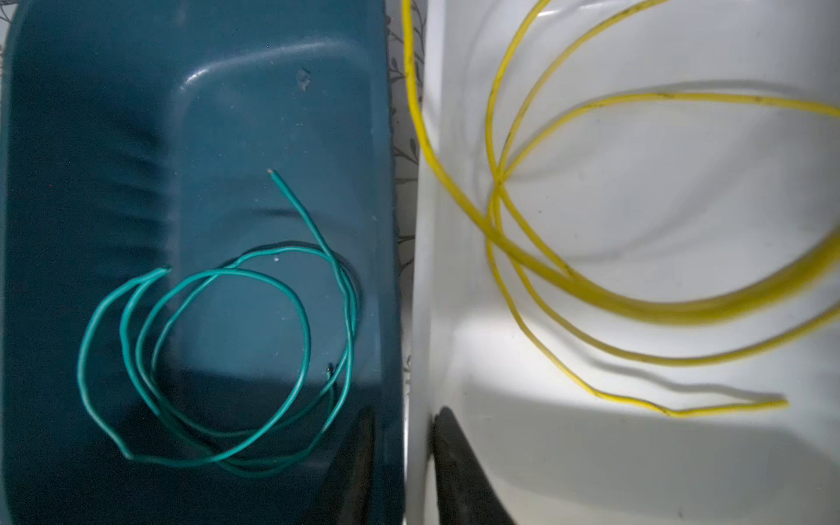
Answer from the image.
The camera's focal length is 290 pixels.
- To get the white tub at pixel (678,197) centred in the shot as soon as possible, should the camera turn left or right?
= right
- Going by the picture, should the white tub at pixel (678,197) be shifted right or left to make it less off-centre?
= left
